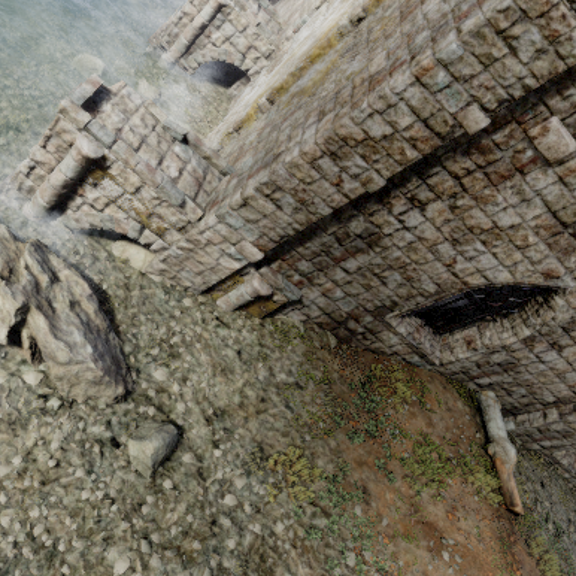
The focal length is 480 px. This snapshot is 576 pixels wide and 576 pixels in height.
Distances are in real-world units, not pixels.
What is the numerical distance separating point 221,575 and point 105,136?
7.64 meters

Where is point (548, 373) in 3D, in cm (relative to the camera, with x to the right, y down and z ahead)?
(588, 184, 1184)

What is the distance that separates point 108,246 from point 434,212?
695 cm

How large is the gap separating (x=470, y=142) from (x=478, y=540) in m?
7.45

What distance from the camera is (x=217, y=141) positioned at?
13.4m

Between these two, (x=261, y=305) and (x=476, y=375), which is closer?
(x=261, y=305)

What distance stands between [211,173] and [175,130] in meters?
1.24

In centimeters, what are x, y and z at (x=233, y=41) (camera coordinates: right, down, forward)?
(-190, -859, 1547)

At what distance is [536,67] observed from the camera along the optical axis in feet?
20.8

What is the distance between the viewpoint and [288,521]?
9.03 meters

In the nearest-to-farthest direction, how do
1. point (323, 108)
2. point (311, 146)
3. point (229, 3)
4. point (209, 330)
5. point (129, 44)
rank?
point (311, 146)
point (323, 108)
point (209, 330)
point (229, 3)
point (129, 44)

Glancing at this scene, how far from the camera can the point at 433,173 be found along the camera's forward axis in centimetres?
811

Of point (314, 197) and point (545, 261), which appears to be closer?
point (314, 197)

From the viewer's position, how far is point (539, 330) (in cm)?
1068

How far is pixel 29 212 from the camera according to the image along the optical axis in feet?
32.0

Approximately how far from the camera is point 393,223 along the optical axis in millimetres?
9012

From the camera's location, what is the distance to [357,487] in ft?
32.6

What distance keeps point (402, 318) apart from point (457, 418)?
2692mm

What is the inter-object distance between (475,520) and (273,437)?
4.23m

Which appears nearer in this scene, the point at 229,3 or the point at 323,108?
the point at 323,108

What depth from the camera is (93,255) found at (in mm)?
10141

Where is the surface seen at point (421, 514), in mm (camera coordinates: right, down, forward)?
(2489, 4220, 10053)

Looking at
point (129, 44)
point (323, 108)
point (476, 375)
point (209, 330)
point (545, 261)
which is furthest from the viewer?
point (129, 44)
